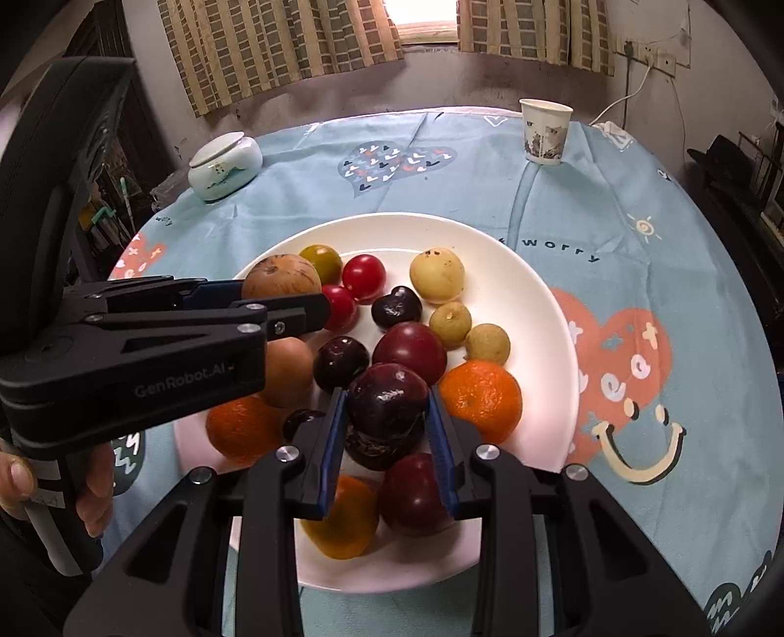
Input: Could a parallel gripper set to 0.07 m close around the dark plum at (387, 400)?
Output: Yep.
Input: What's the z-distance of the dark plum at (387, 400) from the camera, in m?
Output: 0.108 m.
